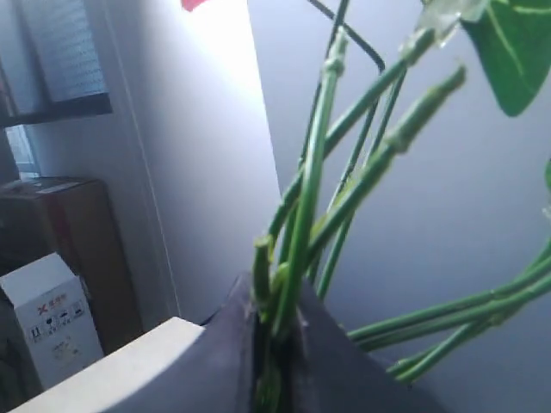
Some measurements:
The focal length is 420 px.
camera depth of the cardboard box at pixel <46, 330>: 1.443 metres
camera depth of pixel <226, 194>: 1.167 metres
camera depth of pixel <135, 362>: 0.733 metres
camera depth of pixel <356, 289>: 0.868 metres
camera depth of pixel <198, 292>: 1.412 metres
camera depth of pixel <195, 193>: 1.267 metres
